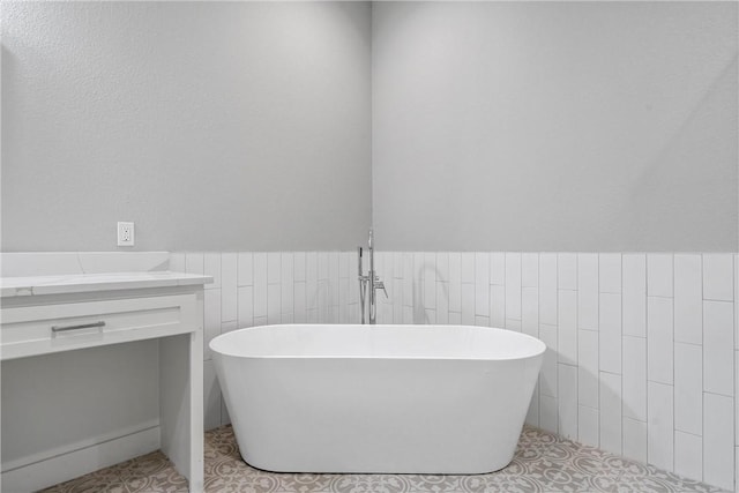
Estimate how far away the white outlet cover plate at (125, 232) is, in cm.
182.3
